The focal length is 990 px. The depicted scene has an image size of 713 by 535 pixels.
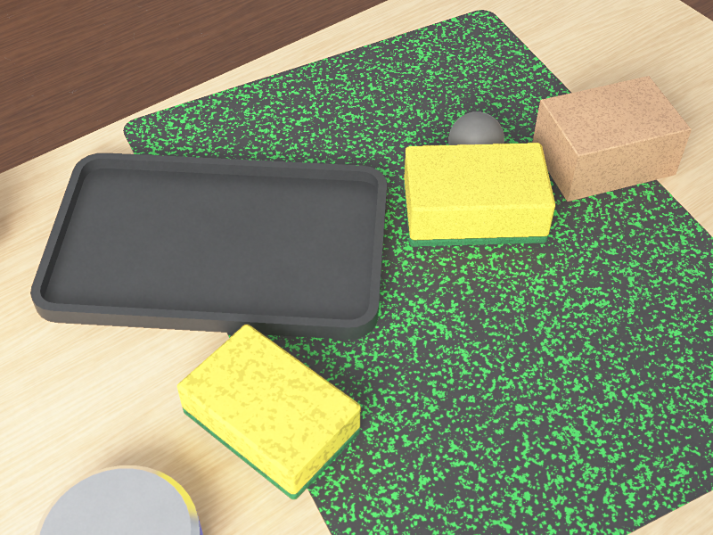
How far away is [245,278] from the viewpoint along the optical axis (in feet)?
2.136

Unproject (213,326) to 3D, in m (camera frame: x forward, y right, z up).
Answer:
(0.623, -0.090, -0.037)

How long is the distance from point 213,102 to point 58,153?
0.123 meters

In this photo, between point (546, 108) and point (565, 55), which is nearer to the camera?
point (546, 108)

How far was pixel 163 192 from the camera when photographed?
0.701 metres

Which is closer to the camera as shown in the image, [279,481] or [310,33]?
[279,481]

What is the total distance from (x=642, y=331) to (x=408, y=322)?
148 mm

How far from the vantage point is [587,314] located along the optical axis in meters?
0.637

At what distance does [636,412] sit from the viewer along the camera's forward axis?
59.0cm

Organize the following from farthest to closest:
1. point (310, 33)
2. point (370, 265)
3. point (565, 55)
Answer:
point (310, 33) > point (565, 55) > point (370, 265)

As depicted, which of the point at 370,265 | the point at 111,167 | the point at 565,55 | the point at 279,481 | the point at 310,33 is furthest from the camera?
the point at 310,33

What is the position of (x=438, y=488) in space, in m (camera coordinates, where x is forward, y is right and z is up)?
(0.558, 0.046, -0.124)

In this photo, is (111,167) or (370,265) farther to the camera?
(111,167)

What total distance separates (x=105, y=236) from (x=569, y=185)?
0.321 metres

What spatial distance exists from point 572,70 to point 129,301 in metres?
0.397

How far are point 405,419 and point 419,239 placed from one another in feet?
0.444

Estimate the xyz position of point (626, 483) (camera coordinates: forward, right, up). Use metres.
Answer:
(0.560, 0.153, -0.122)

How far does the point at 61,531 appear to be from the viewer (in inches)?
19.86

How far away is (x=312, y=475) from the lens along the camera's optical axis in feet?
1.815

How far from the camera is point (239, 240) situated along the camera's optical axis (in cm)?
67.2

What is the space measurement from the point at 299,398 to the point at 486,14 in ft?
1.391

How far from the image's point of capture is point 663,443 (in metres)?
0.577

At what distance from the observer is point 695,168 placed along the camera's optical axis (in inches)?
28.39
